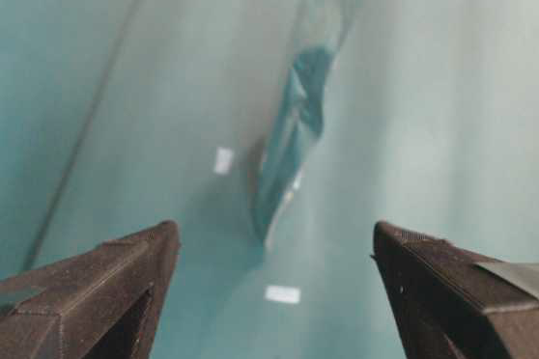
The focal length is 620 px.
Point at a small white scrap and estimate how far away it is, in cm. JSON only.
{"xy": [282, 294], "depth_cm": 31.5}
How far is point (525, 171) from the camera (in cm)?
38.2
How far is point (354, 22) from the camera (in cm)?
42.9
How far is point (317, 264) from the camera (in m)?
0.33
